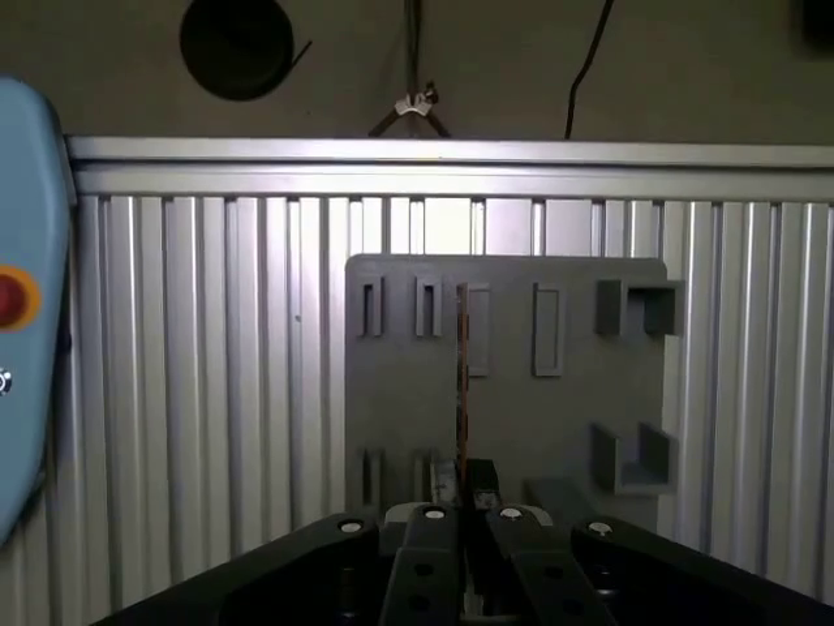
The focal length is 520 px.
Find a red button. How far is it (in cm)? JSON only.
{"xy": [13, 294], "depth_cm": 28.1}
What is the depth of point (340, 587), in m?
0.105
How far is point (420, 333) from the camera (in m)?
0.319
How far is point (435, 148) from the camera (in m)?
0.327
